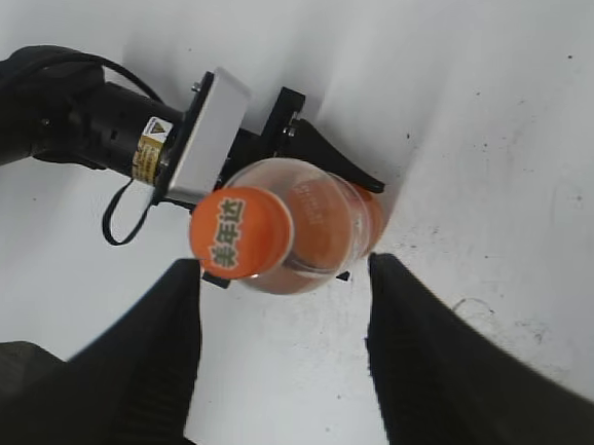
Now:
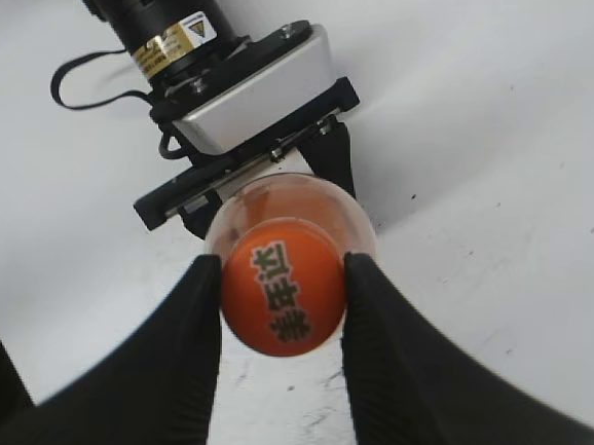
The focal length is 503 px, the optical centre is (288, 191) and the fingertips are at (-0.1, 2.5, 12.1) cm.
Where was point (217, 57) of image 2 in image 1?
[174, 137]
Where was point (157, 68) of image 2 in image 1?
[151, 173]
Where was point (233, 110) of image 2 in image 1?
[195, 160]
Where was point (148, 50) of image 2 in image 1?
[137, 166]
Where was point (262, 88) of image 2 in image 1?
[203, 134]
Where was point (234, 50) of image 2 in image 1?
[181, 124]
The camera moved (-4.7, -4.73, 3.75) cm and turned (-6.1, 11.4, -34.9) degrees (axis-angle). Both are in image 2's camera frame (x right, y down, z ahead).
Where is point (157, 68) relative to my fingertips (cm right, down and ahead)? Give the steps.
In image 1: (151, 173)
Lens distortion: small
Corrected for the turn = (151, 173) rotated by (6.1, -11.4, 34.9) degrees = (95, 5)
Shift in y = 5 − 68 = -63 px
Pixels from centre = 5 − 191 = -186 px
Depth = (focal length × move down − pixels from centre × move ahead) / shift = (503 × (-4.73) − (-186) × 3.75) / (-63) = (-2379.19 − (-697.5)) / (-63) = -1681.69 / (-63) = 26.7 cm
Right of the camera = (x − centre x) × depth / focal length = (157 − 288) × 26.7 / 503 = -7.0 cm
Down from the camera = (y − centre y) × depth / focal length = (68 − 191) × 26.7 / 503 = -6.5 cm
From the fingertips = (right, down, depth) − fingertips = (-7.0, -6.5, 26.7) − (-0.1, 2.5, 12.1) = (-6.9, -9.0, 14.6) cm
Would the fingertips close on that exact spot? no
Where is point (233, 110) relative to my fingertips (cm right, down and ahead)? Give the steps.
In image 1: (195, 160)
Lens distortion: small
Corrected for the turn = (195, 160) rotated by (6.1, -11.4, 34.9) degrees = (144, 23)
Shift in x = 144 − 233 = -89 px
Pixels from centre = 144 − 288 = -144 px
Depth = (focal length × move right − pixels from centre × move ahead) / shift = (503 × (-4.7) − (-144) × 3.75) / (-89) = (-2364.1 − (-540)) / (-89) = -1824.1 / (-89) = 20.5 cm
Right of the camera = (x − centre x) × depth / focal length = (233 − 288) × 20.5 / 503 = -2.2 cm
Down from the camera = (y − centre y) × depth / focal length = (110 − 191) × 20.5 / 503 = -3.3 cm
From the fingertips = (right, down, depth) − fingertips = (-2.2, -3.3, 20.5) − (-0.1, 2.5, 12.1) = (-2.1, -5.8, 8.4) cm
Would the fingertips close on that exact spot? no
